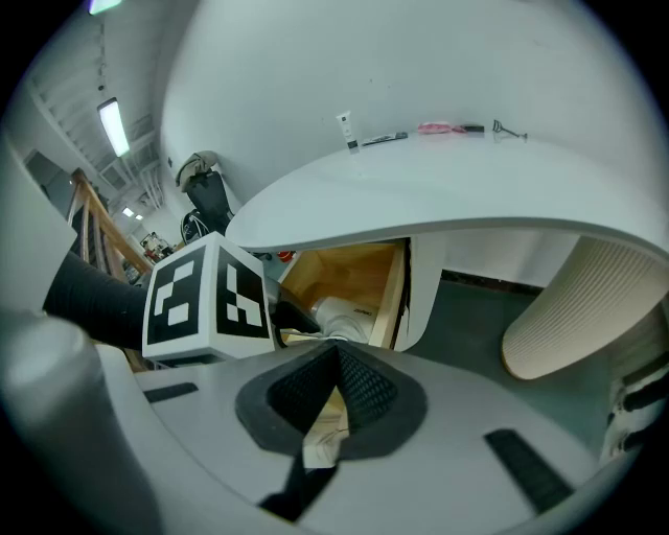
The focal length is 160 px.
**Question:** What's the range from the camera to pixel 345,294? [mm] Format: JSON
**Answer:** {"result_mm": 350}

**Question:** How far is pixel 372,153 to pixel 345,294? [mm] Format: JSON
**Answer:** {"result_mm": 318}

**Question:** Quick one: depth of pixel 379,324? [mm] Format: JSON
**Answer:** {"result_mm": 179}

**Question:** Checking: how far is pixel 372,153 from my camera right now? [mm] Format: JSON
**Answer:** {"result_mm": 297}

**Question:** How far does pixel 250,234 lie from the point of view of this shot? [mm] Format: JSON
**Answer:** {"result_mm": 178}

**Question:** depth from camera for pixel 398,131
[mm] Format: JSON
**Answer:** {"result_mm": 436}

